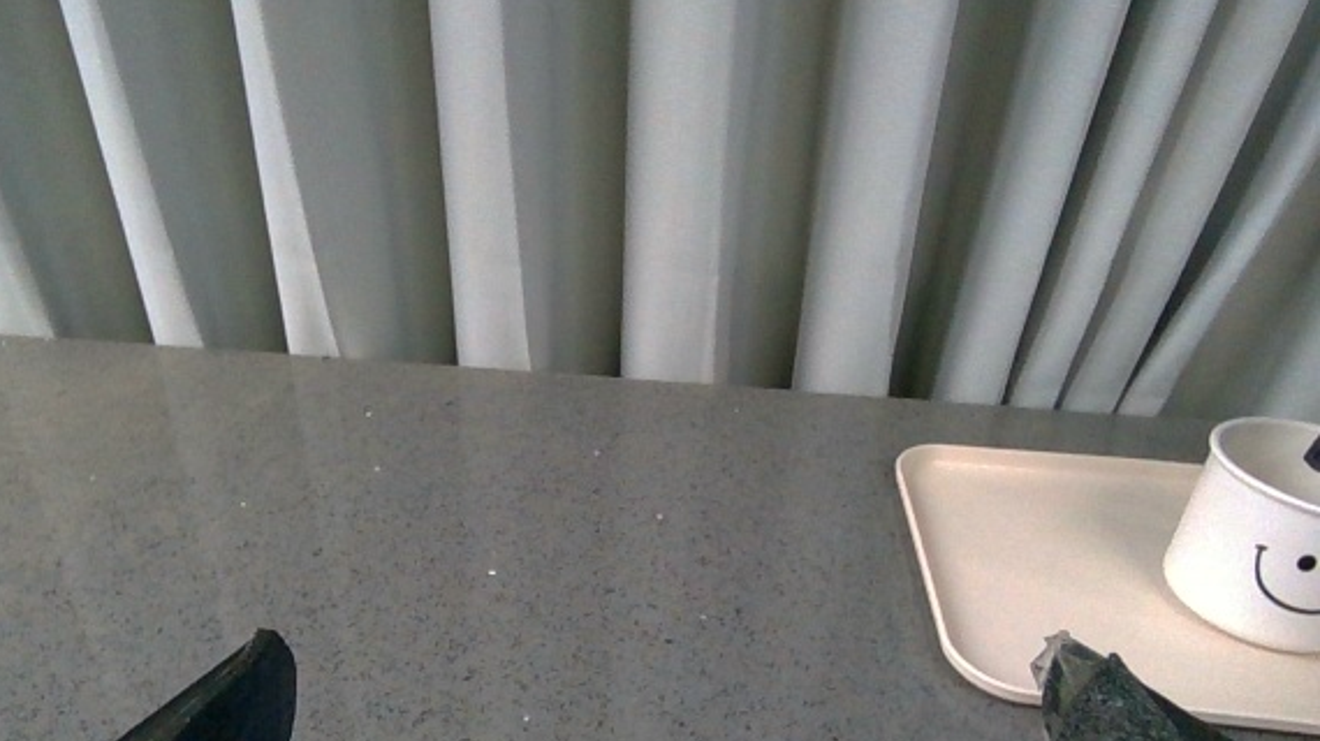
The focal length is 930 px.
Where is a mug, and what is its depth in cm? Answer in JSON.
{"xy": [1244, 545], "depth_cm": 41.7}
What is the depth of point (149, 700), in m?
0.411
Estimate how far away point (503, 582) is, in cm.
48.7
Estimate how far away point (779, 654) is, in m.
0.441
